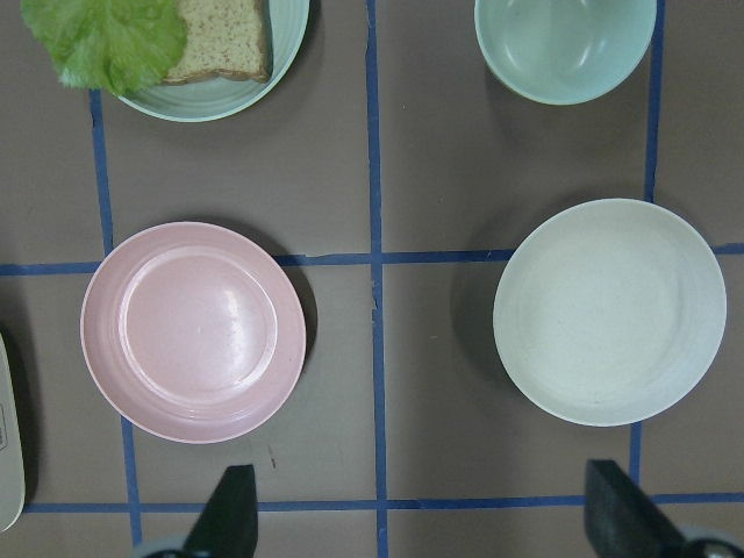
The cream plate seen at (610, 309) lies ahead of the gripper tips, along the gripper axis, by 32.4cm.
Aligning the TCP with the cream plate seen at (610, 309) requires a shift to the right.
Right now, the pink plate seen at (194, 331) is 38.2cm from the gripper tips.
